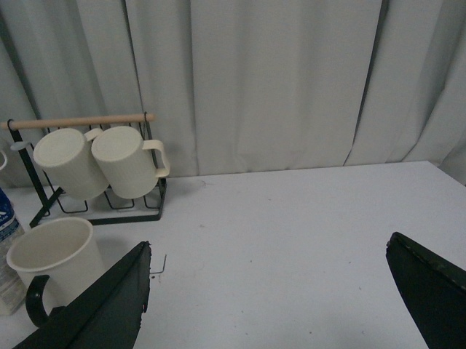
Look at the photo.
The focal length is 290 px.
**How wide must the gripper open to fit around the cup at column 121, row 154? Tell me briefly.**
About 9.9 centimetres, judging by the image.

